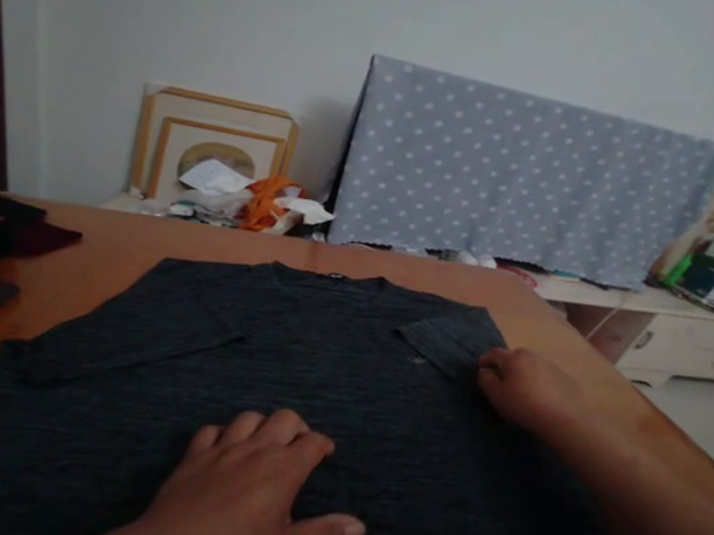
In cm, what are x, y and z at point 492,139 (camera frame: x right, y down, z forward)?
(42.1, -52.7, 128.2)

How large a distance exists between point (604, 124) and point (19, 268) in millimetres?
1541

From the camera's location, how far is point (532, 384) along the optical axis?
421mm

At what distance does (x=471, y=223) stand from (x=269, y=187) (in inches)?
27.56

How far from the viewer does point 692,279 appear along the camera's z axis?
1982 millimetres

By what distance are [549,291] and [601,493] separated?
1.388 m

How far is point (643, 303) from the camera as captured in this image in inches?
65.98

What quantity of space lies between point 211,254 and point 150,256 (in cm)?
8.7

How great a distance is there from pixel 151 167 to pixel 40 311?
116.0 cm

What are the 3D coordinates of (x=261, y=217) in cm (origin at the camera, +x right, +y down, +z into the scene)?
(-29.2, -20.4, 131.9)

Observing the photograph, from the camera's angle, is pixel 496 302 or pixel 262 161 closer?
pixel 496 302

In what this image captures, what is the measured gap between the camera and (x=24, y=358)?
42.7cm

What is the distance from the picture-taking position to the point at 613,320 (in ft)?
5.490

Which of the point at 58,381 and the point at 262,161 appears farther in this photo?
the point at 262,161

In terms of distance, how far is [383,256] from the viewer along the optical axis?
86.4 cm

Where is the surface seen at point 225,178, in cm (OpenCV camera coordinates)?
(-43.0, -39.0, 139.8)

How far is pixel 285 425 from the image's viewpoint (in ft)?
1.157

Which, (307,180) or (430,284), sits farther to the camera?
(307,180)

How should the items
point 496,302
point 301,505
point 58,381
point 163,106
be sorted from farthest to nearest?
point 163,106 → point 496,302 → point 58,381 → point 301,505

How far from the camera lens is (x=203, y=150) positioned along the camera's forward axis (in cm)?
145.8

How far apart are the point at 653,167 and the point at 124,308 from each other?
164.3 cm

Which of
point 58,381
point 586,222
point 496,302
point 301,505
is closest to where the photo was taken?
point 301,505

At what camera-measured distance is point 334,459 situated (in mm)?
393
